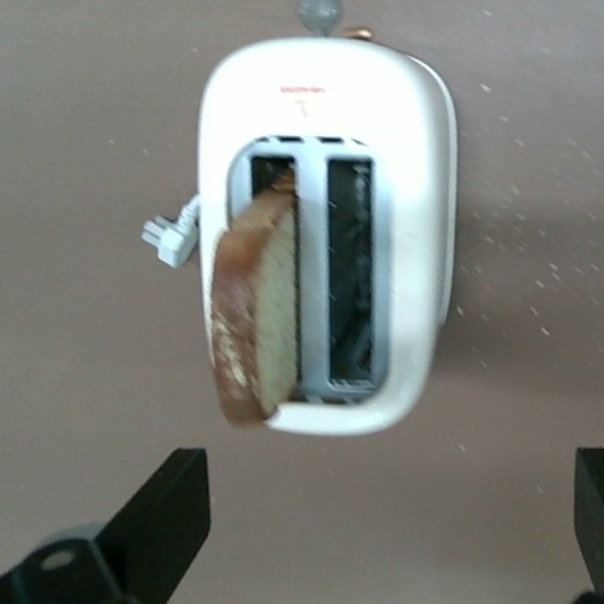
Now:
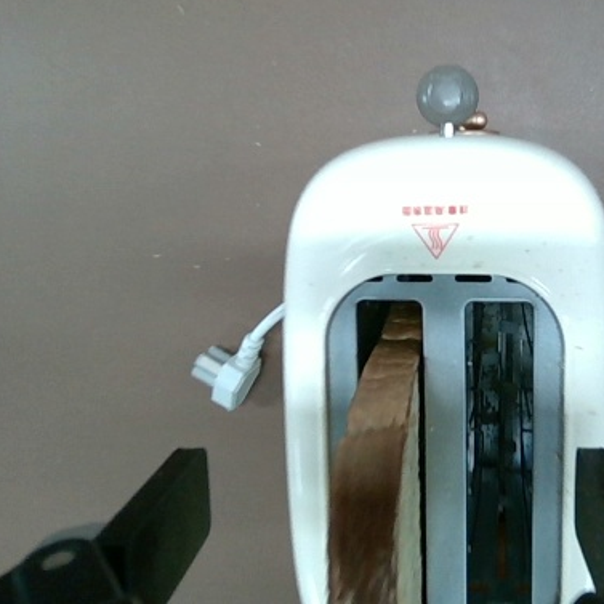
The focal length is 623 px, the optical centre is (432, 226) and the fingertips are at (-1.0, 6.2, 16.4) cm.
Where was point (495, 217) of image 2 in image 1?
[345, 94]
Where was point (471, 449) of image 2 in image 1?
[332, 265]
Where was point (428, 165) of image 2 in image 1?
[299, 57]
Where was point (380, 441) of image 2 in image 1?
[250, 233]
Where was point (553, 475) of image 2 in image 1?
[384, 281]
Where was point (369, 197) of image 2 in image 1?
[257, 79]
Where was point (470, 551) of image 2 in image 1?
[334, 341]
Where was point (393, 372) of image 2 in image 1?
[269, 199]
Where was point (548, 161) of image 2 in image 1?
[385, 55]
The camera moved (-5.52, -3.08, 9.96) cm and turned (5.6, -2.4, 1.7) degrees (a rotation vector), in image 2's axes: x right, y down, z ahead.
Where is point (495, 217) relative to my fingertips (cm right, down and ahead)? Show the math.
Same point in image 1: (345, 94)
Lens distortion: small
Without the rotation = (345, 94) rotated by (-5.6, 2.4, -1.7) degrees = (370, 159)
Shift in x = 370 - 495 = -125 px
Pixels from centre = 370 - 432 = -62 px
Depth = (focal length · move right - pixels from centre · move ahead) / shift = (623 · (-5.52) - (-62) · 9.96) / (-125) = (-3438.96 - (-617.52)) / (-125) = -2821.44 / (-125) = 22.6 cm
Right of the camera = (x - centre x) · depth / focal length = (495 - 432) · 22.6 / 623 = 2.3 cm
Down from the camera = (y - centre y) · depth / focal length = (217 - 226) · 22.6 / 623 = -0.3 cm
Offset = (right, down, depth) - fingertips = (2.3, -0.3, 22.6) - (-1.0, 6.2, 16.4) = (3.3, -6.5, 6.2) cm
Between the fingers? no
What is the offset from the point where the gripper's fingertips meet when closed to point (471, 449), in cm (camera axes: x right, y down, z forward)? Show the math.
Same point in image 1: (332, 265)
Lens distortion: small
Without the rotation = (332, 265) rotated by (-5.6, 2.4, -1.7) degrees = (360, 329)
Shift in y = 329 - 449 = -120 px
Pixels from centre = 329 - 226 = 103 px
Depth = (focal length · move down - pixels from centre · move ahead) / shift = (623 · (-3.08) - 103 · 9.96) / (-120) = (-1918.84 - 1025.88) / (-120) = -2944.72 / (-120) = 24.5 cm
Right of the camera = (x - centre x) · depth / focal length = (471 - 432) · 24.5 / 623 = 1.5 cm
Down from the camera = (y - centre y) · depth / focal length = (449 - 226) · 24.5 / 623 = 8.8 cm
Offset = (right, down, depth) - fingertips = (1.5, 8.8, 24.5) - (-1.0, 6.2, 16.4) = (2.5, 2.6, 8.1) cm
Between the fingers? no
